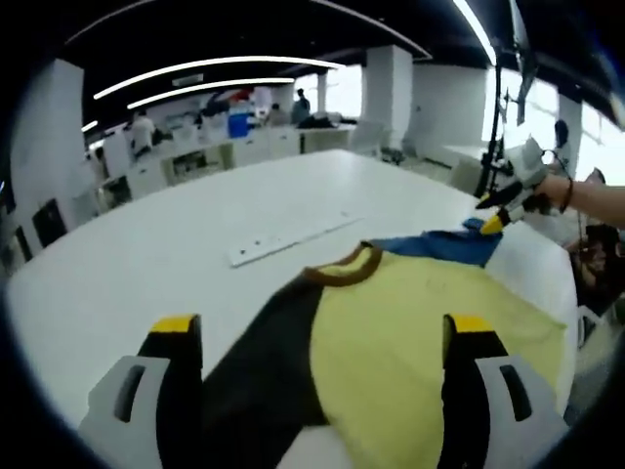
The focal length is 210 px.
<question>Need to know how much deeper the spot at pixel x=457, y=77 is than the spot at pixel x=216, y=309.</question>
<answer>Just about 2.56 m.</answer>
<question>What's the camera's distance to the spot at pixel x=161, y=121?</question>
<answer>Its depth is about 3.96 m.</answer>
<question>The spot at pixel x=443, y=127 is it farther from camera than the spot at pixel x=483, y=136? (yes/no)</question>
<answer>yes</answer>
<question>The spot at pixel x=149, y=245 or the spot at pixel x=210, y=346: which one is nearer the camera?</question>
<answer>It looks like the spot at pixel x=210, y=346 is nearer.</answer>
